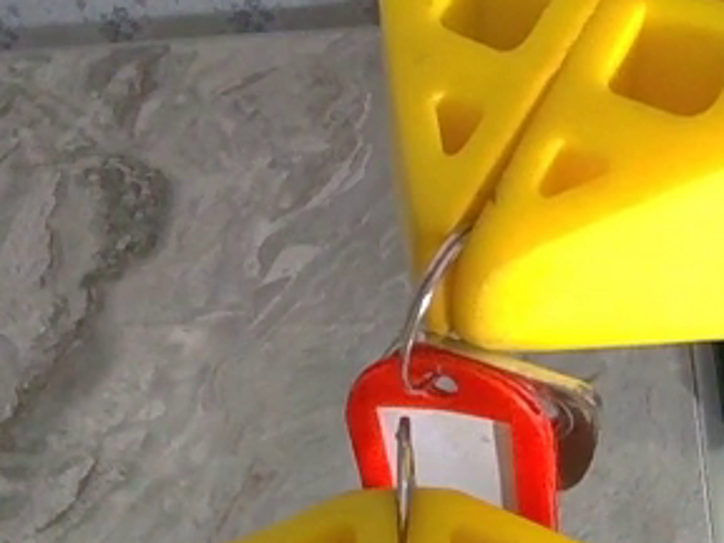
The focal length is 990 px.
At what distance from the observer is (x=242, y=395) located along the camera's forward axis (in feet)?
1.57

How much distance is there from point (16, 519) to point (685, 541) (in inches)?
11.23

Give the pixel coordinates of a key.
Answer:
(400, 481)

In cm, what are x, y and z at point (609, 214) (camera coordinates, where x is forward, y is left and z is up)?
(8.6, -2.2, 0.5)

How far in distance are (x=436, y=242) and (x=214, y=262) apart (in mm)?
467

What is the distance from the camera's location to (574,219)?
86mm

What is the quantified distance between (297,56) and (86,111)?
15.1 centimetres

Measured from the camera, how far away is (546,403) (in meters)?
0.10

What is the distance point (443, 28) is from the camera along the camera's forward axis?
3.91 inches

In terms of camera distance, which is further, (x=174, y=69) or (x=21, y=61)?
(x=21, y=61)

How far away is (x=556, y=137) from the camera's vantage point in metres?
0.09

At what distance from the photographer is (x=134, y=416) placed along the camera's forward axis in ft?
1.57

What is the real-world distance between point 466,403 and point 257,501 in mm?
354

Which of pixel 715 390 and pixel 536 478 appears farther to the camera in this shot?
pixel 715 390

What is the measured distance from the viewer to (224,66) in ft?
2.26

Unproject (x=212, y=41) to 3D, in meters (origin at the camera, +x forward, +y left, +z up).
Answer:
(0.716, 0.110, 0.169)

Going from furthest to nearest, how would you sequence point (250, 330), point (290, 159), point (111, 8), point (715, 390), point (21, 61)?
point (111, 8) → point (21, 61) → point (290, 159) → point (250, 330) → point (715, 390)

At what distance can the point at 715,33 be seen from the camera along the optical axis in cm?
8.9
